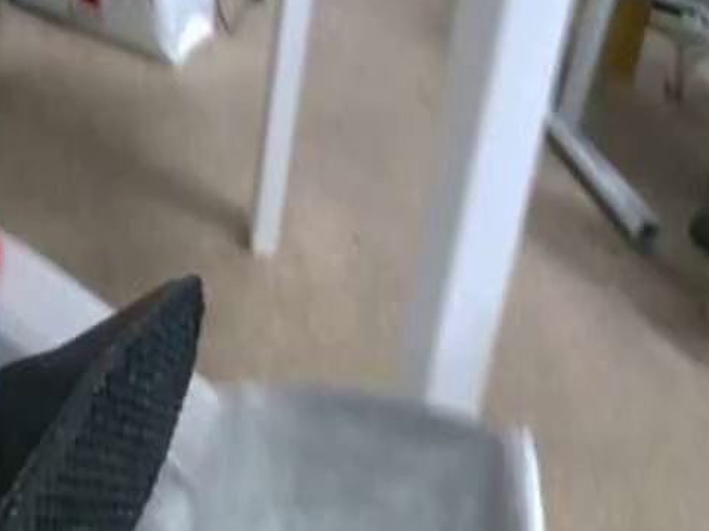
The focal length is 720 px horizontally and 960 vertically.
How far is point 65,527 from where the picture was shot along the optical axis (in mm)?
80

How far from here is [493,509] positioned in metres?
0.223

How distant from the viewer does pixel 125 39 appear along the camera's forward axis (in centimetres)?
126.1

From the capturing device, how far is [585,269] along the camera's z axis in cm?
101.9

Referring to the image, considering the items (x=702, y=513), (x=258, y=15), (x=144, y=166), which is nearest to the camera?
(x=702, y=513)

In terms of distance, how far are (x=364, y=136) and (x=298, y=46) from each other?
0.445m

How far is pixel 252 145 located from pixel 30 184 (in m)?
0.322

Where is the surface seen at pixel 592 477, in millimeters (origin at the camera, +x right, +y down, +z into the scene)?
(235, 157, 691)

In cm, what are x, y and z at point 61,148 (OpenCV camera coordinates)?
(-37.7, -11.4, 98.1)

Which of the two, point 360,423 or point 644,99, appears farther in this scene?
point 644,99

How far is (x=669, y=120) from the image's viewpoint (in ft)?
5.899

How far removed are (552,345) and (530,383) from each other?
0.080 meters

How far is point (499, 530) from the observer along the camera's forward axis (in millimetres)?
220

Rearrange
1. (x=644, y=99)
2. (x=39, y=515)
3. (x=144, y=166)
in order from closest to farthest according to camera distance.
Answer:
(x=39, y=515)
(x=144, y=166)
(x=644, y=99)

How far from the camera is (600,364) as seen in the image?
33.28 inches

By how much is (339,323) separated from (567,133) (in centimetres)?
75.3

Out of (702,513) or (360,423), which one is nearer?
(360,423)

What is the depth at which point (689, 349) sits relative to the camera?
924 millimetres

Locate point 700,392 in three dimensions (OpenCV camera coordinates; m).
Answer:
(0.427, 0.118, 0.847)

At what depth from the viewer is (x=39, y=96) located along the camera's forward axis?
3.505 feet

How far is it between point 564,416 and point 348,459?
0.567 metres

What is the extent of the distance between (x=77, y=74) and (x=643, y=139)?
3.851 feet

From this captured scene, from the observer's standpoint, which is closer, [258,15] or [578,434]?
[578,434]
